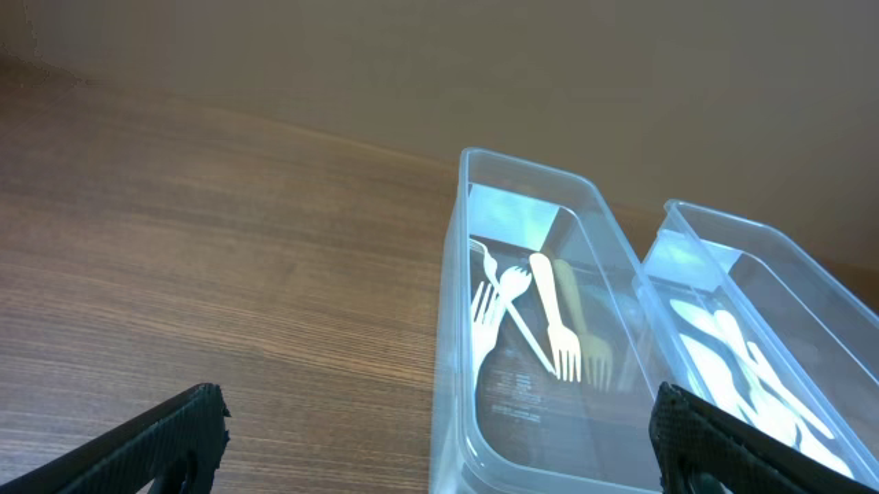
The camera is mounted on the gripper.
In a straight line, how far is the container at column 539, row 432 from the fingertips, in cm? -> 23.1
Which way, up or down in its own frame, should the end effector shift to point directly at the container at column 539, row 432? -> down
